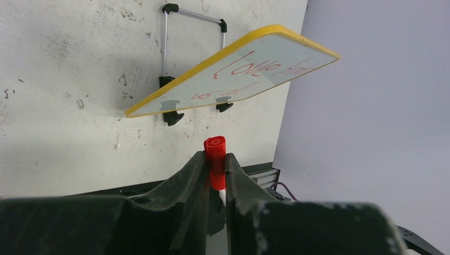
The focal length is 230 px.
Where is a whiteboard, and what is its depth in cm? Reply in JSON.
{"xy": [272, 56], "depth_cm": 22.7}
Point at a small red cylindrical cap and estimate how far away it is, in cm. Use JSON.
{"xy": [214, 144], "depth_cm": 13.2}
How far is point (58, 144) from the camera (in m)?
0.25
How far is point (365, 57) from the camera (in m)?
0.77
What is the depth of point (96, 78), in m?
0.26
